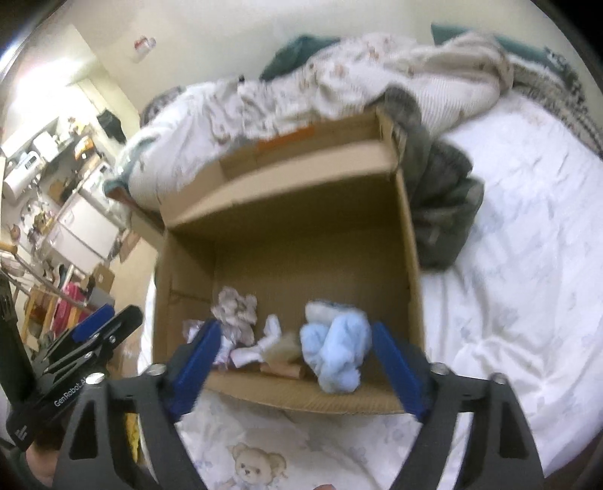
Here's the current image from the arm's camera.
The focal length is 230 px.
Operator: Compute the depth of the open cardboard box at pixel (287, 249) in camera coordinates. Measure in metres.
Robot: 0.308 metres.
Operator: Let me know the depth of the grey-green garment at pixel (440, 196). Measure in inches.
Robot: It's roughly 9.0 inches from the lens.
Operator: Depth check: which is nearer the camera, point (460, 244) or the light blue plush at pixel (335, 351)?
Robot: That would be the light blue plush at pixel (335, 351).
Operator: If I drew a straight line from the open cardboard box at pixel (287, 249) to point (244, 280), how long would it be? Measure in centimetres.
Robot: 7.7 centimetres or so.
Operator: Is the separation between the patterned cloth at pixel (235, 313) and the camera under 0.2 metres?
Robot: no
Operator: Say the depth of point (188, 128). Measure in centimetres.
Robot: Depth: 54.1 centimetres.
